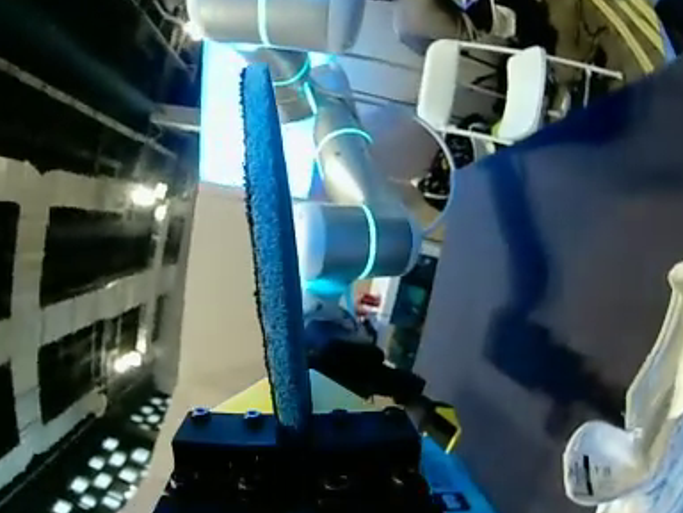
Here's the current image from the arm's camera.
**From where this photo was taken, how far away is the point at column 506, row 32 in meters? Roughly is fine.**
About 1.6 m.

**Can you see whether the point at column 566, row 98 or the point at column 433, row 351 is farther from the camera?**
The point at column 566, row 98.

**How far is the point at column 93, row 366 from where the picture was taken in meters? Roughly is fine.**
About 5.2 m.

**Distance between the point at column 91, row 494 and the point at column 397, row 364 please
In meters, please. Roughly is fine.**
About 5.1 m.

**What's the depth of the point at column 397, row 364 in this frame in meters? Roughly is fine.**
About 2.0 m.

